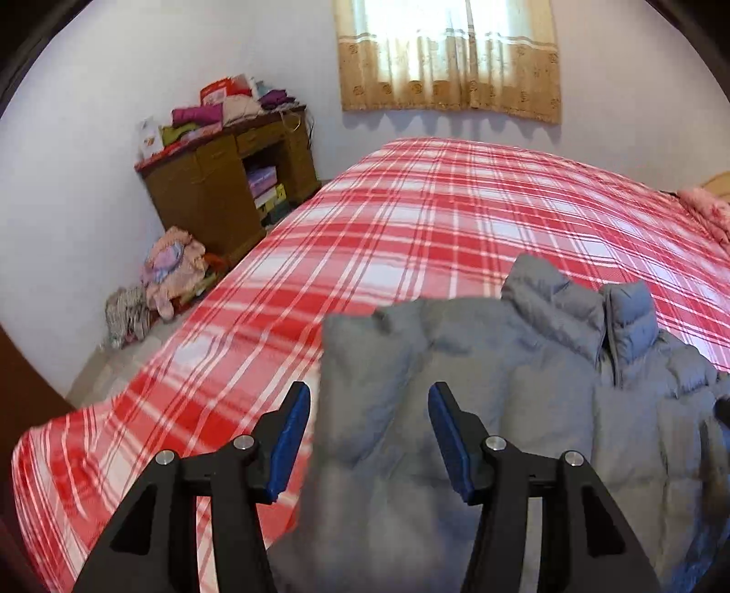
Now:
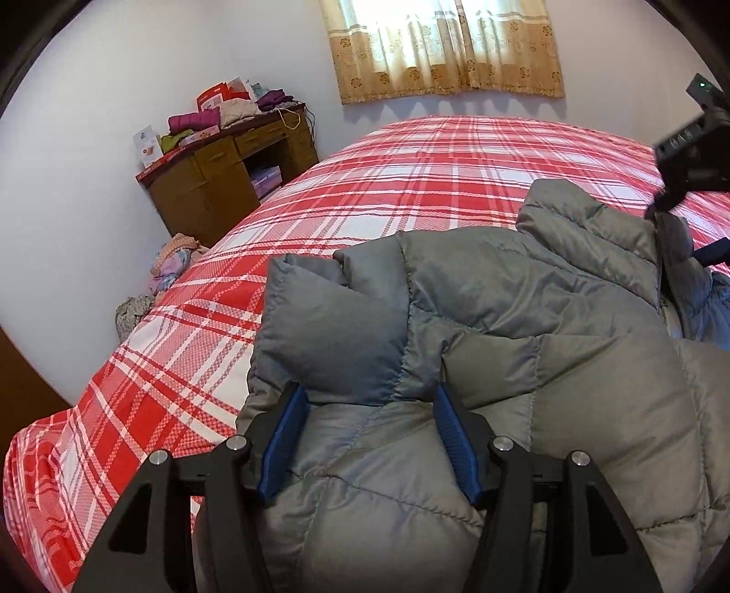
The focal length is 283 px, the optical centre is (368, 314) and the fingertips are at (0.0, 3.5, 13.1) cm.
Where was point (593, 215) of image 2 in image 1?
[560, 290]
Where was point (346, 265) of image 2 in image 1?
[387, 326]
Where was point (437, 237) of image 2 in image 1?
[446, 308]
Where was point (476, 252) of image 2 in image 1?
[471, 319]
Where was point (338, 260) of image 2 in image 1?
[380, 320]
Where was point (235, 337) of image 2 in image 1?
[292, 365]
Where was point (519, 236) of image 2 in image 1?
[501, 305]
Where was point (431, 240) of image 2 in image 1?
[443, 308]
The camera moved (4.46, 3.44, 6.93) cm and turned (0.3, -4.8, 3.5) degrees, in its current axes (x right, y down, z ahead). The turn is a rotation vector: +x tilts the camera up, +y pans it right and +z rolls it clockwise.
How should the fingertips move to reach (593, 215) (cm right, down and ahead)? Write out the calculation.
Same point in image 1: (560, 290)
Lens distortion: too large to triangulate
Depth by eye ≈ 13.7 cm
Right of the camera ≈ 15.3 cm
Down from the camera ≈ -6.7 cm
From the fingertips = (right, down, depth) - fingertips = (15.3, -6.7, 13.7) - (0.0, 3.5, 13.1) = (15.3, -10.2, 0.6) cm
Between the fingers? no
